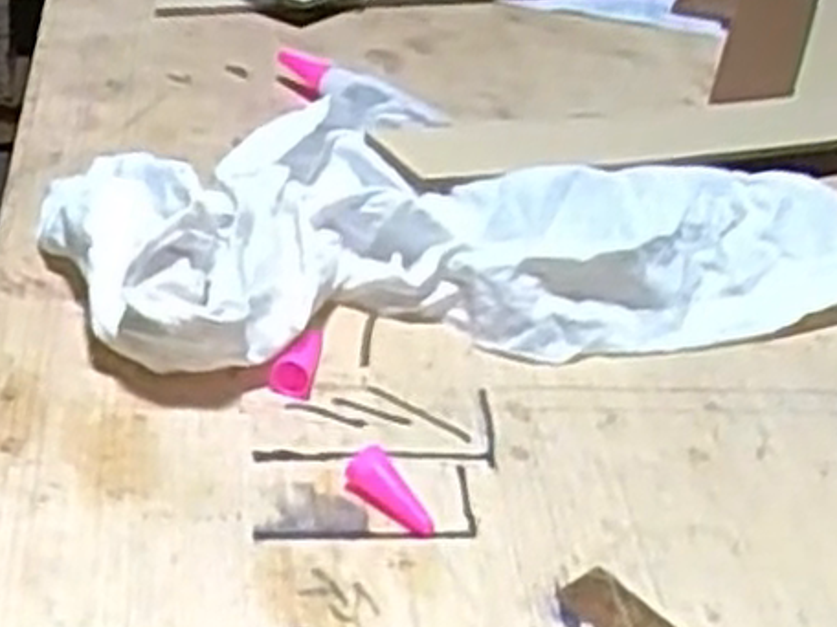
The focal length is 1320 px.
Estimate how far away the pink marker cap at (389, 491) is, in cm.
43.3
